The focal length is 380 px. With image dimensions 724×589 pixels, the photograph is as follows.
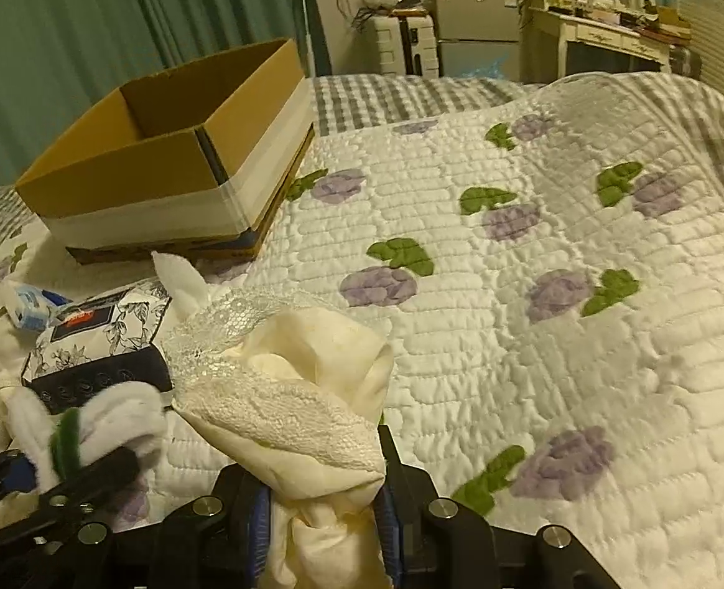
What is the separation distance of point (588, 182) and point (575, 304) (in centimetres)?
11.1

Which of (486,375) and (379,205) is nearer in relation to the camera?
(486,375)

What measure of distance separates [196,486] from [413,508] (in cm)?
13.1

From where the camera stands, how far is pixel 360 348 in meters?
0.098

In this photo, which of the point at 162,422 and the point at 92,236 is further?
the point at 92,236

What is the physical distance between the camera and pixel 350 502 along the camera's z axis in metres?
0.082

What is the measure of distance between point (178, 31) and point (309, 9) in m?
0.716

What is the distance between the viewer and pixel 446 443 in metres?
0.168

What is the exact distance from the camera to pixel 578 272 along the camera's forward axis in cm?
20.6

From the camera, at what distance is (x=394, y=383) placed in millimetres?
192

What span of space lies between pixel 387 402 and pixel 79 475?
147mm

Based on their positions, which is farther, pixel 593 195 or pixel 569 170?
pixel 569 170

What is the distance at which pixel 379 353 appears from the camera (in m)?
0.103

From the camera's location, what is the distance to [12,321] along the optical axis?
0.193 m

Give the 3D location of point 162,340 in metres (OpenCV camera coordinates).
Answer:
(-0.099, 0.022, 0.171)

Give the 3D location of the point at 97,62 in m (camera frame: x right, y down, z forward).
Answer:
(-1.080, -1.049, 1.130)

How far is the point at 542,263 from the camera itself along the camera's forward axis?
0.226 meters
